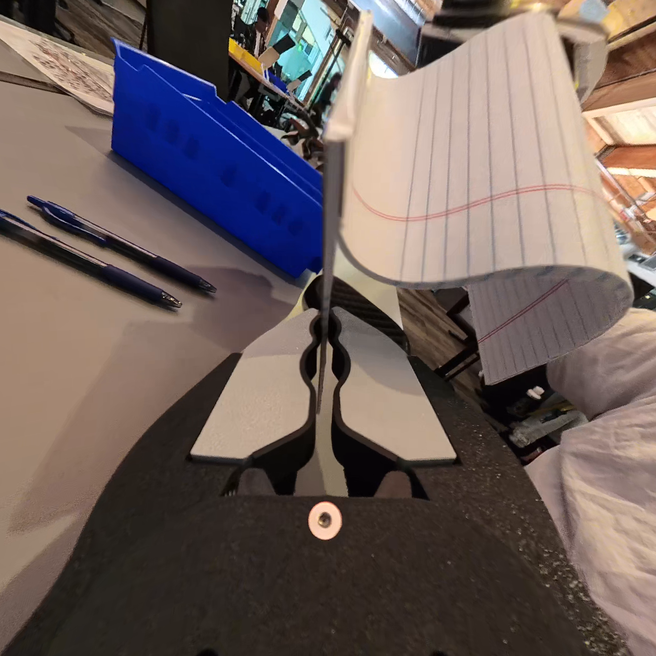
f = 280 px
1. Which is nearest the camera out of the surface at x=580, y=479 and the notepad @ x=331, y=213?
The notepad @ x=331, y=213.
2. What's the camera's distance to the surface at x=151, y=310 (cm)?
20.9 cm.
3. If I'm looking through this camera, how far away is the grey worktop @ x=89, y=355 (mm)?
162 mm.
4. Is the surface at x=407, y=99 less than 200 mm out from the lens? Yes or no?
Yes.
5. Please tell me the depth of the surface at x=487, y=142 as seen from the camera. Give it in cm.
8.6 cm.
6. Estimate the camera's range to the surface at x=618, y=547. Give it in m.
0.228 m.
